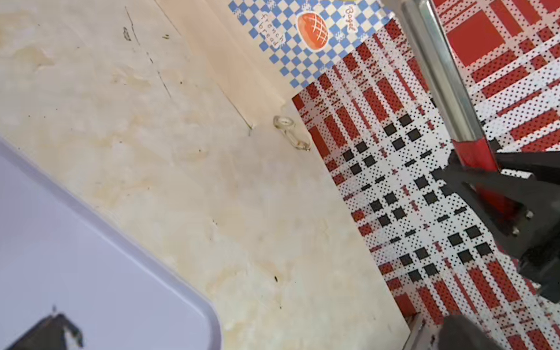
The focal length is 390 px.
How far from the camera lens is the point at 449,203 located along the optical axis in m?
0.753

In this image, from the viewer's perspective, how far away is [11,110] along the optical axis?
0.336 metres

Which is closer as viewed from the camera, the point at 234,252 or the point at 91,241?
the point at 91,241

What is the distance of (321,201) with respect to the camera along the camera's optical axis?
0.708 m

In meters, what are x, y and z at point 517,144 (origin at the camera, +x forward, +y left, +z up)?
(0.684, -0.396, 0.054)

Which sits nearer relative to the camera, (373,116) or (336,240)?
(336,240)

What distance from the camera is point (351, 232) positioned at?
739 millimetres

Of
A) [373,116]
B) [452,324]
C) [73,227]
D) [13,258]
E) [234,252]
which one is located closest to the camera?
[452,324]

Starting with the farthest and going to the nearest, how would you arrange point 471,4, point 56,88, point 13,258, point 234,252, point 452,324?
point 471,4
point 234,252
point 56,88
point 13,258
point 452,324

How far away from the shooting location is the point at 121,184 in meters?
0.399

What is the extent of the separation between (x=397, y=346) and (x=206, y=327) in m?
0.402

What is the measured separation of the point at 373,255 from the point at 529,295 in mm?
262

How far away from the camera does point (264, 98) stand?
600 mm

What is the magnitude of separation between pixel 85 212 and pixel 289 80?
338mm

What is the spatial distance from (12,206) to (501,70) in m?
0.724

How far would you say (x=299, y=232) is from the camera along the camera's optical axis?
61.4 centimetres

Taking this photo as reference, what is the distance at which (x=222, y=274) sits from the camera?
18.06 inches

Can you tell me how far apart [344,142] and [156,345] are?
571 mm

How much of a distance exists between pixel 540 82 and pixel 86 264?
702 millimetres

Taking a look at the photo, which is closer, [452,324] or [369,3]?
[452,324]

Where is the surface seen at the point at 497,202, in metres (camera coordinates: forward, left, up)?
(0.327, -0.171, -0.018)

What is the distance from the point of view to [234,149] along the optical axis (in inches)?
22.66

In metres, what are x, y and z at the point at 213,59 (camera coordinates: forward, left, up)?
(0.590, 0.105, 0.171)
